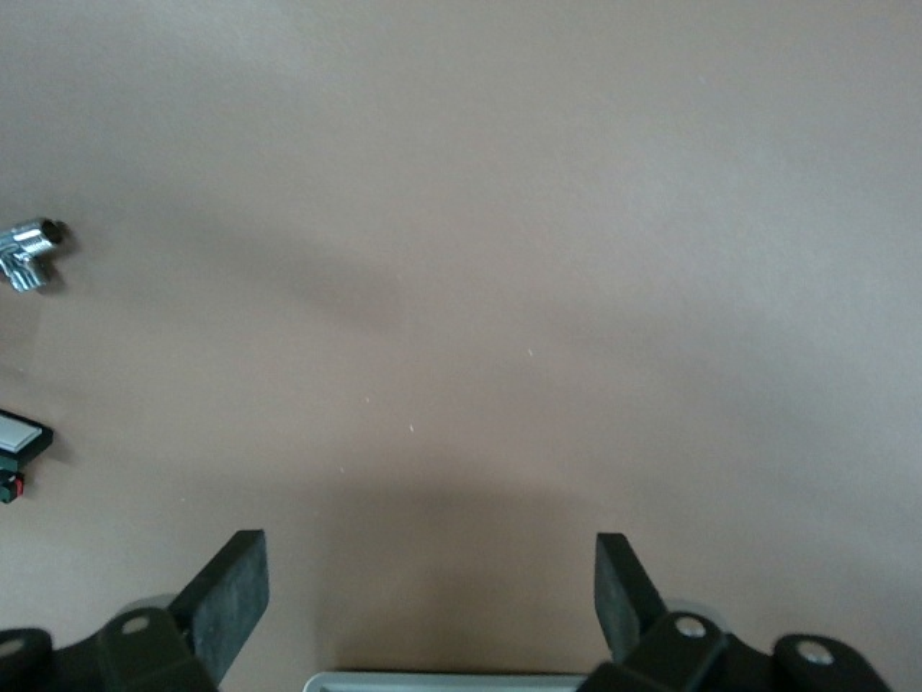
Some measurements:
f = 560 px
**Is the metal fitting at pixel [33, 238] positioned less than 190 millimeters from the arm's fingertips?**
no

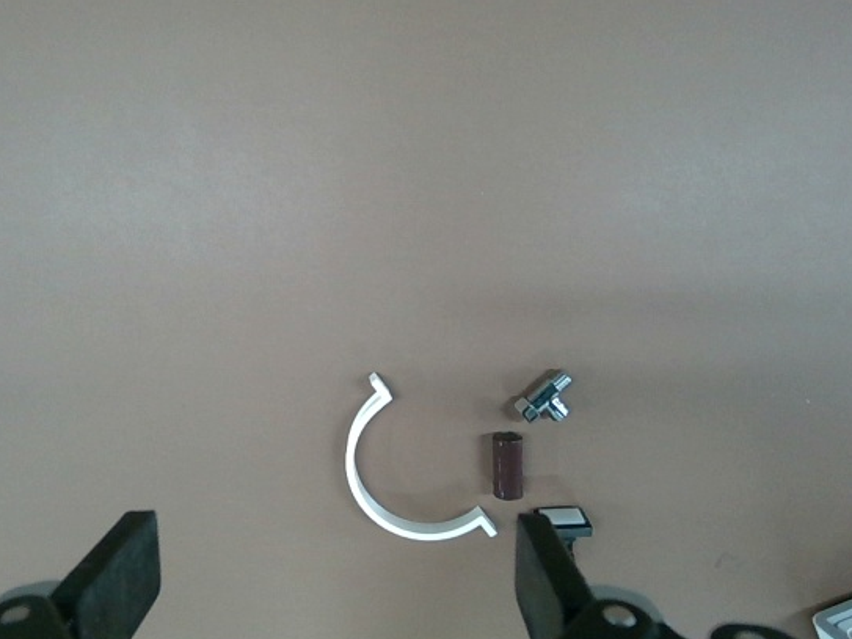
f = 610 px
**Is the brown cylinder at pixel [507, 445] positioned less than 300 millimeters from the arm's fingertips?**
no

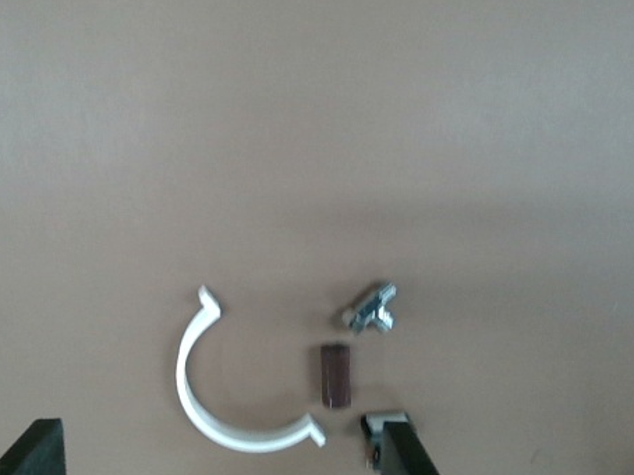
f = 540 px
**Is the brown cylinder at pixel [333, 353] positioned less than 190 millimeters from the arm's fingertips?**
no

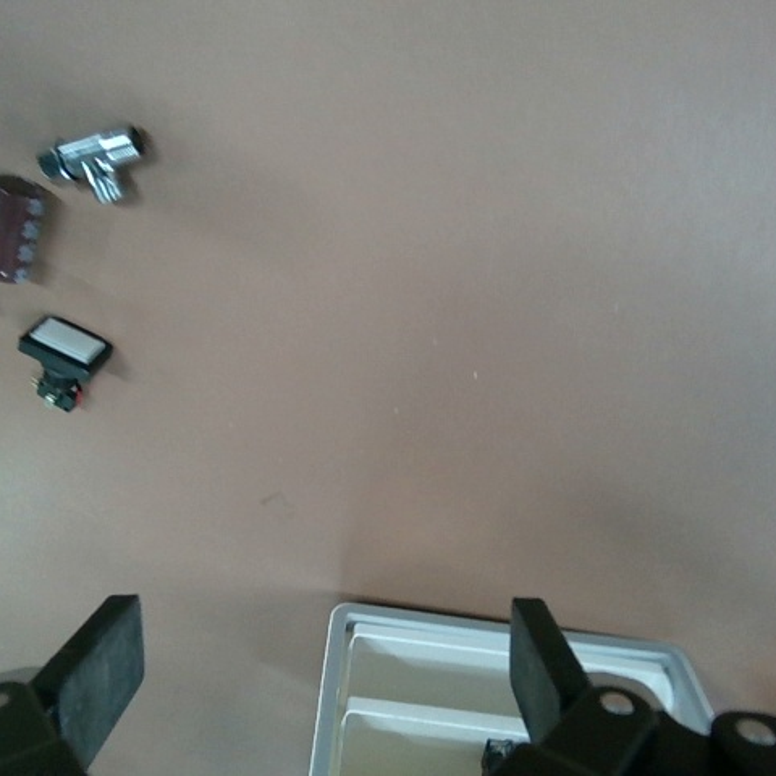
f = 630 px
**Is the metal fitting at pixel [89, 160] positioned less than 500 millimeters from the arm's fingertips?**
yes

